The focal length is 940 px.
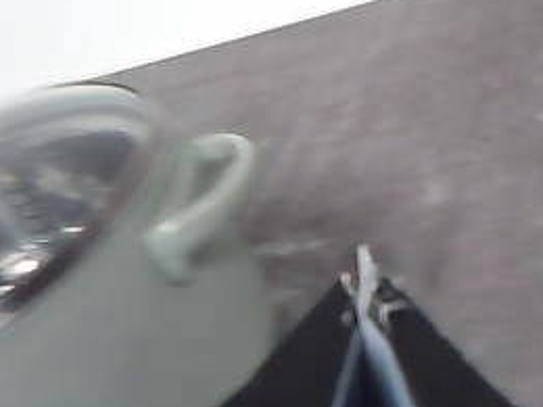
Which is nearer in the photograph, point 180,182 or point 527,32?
point 180,182

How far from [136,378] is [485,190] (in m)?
0.235

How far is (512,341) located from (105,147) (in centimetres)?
21.3

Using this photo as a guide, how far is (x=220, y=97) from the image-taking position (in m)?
0.790

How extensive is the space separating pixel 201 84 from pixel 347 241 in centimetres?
34.4

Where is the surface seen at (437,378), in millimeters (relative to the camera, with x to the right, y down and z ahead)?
(17, 18, 98)

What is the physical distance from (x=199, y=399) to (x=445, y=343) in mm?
286

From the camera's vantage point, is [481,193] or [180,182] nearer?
[180,182]

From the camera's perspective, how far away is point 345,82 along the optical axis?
711 millimetres

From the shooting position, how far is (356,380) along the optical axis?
11.2cm

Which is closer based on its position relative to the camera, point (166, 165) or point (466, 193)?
point (166, 165)

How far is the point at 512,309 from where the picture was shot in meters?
0.426

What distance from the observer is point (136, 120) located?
0.440m

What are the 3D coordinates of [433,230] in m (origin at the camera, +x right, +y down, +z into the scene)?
(0.087, 0.015, 0.504)

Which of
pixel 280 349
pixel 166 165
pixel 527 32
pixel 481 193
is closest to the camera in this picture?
pixel 280 349

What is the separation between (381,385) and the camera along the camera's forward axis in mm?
109

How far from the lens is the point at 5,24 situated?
0.981 meters

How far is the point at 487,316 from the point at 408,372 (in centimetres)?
34.2

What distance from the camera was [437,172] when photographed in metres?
0.551

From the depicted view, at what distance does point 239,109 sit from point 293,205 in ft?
0.605

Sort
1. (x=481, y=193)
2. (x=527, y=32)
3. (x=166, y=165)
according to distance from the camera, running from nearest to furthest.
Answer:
(x=166, y=165) → (x=481, y=193) → (x=527, y=32)

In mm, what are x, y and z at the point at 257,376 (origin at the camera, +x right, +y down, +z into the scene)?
(-1, 18, 100)

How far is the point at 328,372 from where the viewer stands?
0.330 feet
